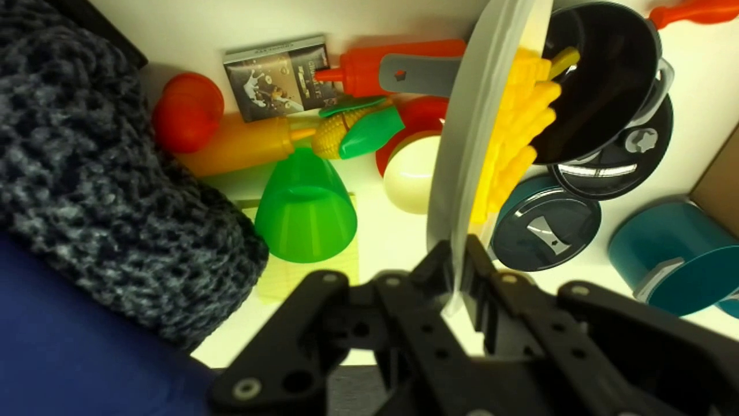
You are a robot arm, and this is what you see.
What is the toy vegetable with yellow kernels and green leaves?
Toy corn on the cob
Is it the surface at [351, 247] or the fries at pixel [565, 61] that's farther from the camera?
The surface at [351, 247]
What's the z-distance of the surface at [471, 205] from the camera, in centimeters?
15.2 cm
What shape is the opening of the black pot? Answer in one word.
Round
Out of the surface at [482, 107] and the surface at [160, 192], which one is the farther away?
The surface at [160, 192]
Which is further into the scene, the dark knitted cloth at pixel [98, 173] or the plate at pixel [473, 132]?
The dark knitted cloth
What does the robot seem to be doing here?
Holding a plate above toy kitchen items
